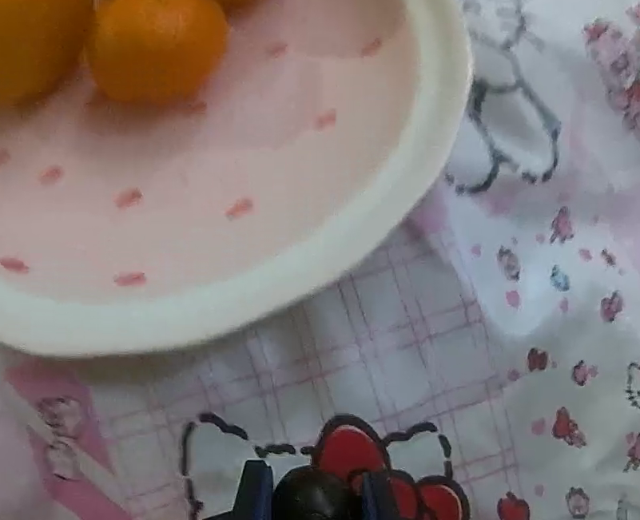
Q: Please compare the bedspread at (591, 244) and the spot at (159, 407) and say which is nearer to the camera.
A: The spot at (159, 407).
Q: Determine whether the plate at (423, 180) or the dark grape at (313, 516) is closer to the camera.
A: The dark grape.
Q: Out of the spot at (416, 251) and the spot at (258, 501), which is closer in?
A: The spot at (258, 501).
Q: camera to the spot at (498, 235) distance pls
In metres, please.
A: 0.147 meters.
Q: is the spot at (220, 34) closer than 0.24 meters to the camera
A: Yes.
